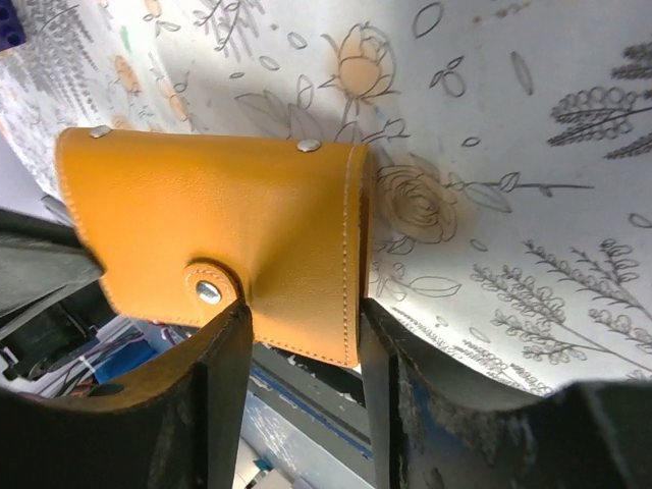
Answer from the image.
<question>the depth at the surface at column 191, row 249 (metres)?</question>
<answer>~0.145 metres</answer>
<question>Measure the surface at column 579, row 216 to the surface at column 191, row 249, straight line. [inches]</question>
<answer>~4.3 inches</answer>
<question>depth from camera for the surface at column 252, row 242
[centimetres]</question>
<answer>~13.4 centimetres</answer>
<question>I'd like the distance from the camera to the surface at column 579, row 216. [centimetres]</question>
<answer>~9.4 centimetres</answer>
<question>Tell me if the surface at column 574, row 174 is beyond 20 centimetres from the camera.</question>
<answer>no</answer>
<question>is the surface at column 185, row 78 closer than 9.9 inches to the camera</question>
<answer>yes</answer>
